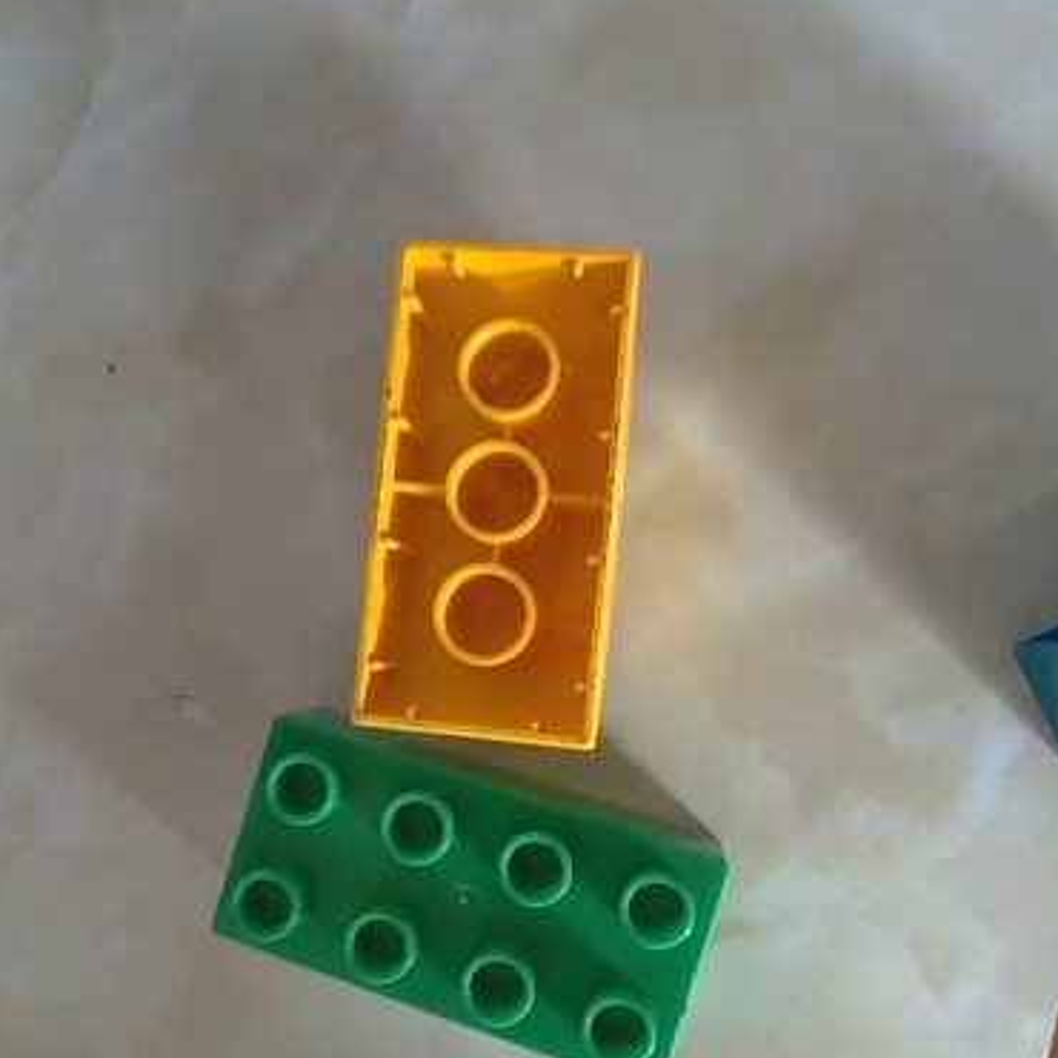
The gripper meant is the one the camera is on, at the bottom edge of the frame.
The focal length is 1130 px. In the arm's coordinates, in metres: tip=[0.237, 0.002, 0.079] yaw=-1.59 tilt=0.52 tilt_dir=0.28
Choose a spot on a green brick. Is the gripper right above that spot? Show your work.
Green brick: at (470, 902)
Spot straight below the gripper: (564, 911)
Error right in the image ≈ -0.012 m
Error up in the image ≈ 0.001 m
Image right, in the arm's axes = (cos(yaw), sin(yaw)) = (cos(-1.59), sin(-1.59)) = (-0.019, -1.000)
Image up, in the arm's axes = (-sin(yaw), cos(yaw)) = (1.000, -0.019)
Move = error right × image right + error up × image up = -0.012 × (-0.019, -1.000) + 0.001 × (1.000, -0.019) = (0.001, 0.012) m
Target = tip + move = (0.237, 0.002) + (0.001, 0.012) = (0.238, 0.014) m
Length of the move = √(0.001² + 0.012²) = 0.012 m
Lined up (within 0.02 m)? 0.012 < 0.02, so yes
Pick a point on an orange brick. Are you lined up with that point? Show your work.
Orange brick: at (498, 493)
Spot straight below the gripper: (564, 911)
Error right in the image ≈ -0.008 m
Error up in the image ≈ 0.055 m
Image right, in the arm's axes = (cos(yaw), sin(yaw)) = (cos(-1.59), sin(-1.59)) = (-0.019, -1.000)
Image up, in the arm's axes = (-sin(yaw), cos(yaw)) = (1.000, -0.019)
Move = error right × image right + error up × image up = -0.008 × (-0.019, -1.000) + 0.055 × (1.000, -0.019) = (0.055, 0.007) m
Target = tip + move = (0.237, 0.002) + (0.055, 0.007) = (0.292, 0.009) m
Length of the move = √(0.055² + 0.007²) = 0.055 m
Lined up (within 0.02 m)? 0.055 ≥ 0.02, so no
